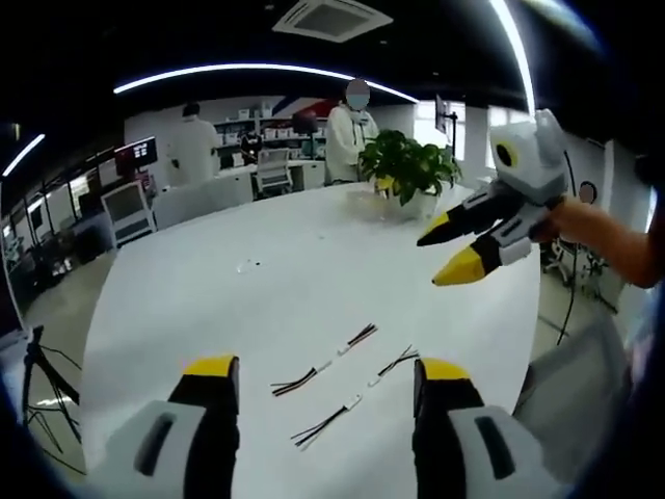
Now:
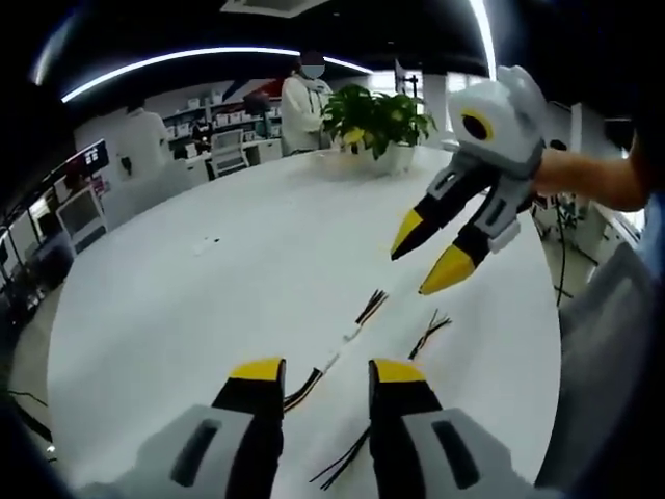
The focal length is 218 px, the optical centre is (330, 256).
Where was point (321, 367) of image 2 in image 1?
[317, 368]
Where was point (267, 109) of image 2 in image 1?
[314, 130]
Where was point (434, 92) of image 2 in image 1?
[476, 124]
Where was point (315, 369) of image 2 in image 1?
[312, 368]
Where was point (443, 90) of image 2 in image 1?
[485, 123]
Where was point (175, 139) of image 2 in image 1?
[223, 147]
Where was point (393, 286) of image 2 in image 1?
[383, 323]
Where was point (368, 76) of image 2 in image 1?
[414, 105]
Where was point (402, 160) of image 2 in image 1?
[426, 208]
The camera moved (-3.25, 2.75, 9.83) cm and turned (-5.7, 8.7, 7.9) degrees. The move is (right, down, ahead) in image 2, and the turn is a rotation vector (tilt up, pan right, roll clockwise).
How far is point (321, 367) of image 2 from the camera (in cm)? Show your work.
Same point in image 1: (317, 368)
Lens distortion: too large to triangulate
Depth by eye ~ 18.5 cm
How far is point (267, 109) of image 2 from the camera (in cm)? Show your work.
Same point in image 1: (314, 130)
Lens distortion: too large to triangulate
Depth by eye ~ 353.3 cm
